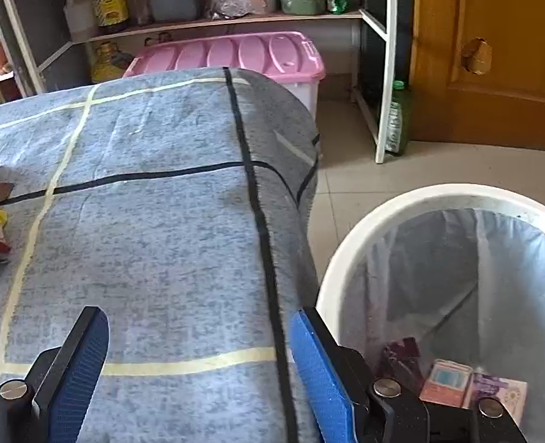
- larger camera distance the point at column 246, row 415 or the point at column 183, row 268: The point at column 183, row 268.
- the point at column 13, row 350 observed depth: 16.7 centimeters.
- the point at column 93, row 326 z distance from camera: 9.7 centimeters.
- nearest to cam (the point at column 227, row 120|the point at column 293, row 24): The point at column 227, row 120.
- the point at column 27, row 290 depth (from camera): 19.5 centimeters.
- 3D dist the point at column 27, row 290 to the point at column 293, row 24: 119.9 centimeters.
